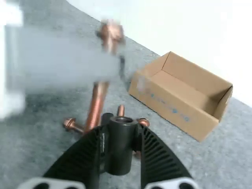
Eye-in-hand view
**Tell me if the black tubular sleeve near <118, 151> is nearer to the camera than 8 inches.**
yes

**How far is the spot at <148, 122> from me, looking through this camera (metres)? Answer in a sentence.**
The depth of the spot at <148, 122> is 0.268 metres.

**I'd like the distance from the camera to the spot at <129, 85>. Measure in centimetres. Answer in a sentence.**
Seen from the camera, the spot at <129, 85> lies at a depth of 35.0 centimetres.

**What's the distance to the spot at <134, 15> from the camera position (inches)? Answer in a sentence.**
The estimated depth of the spot at <134, 15> from the camera is 19.8 inches.

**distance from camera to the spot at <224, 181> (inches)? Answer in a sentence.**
From the viewpoint of this photo, the spot at <224, 181> is 9.5 inches away.

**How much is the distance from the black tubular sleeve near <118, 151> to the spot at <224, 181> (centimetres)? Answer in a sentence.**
The distance from the black tubular sleeve near <118, 151> to the spot at <224, 181> is 20.0 centimetres.

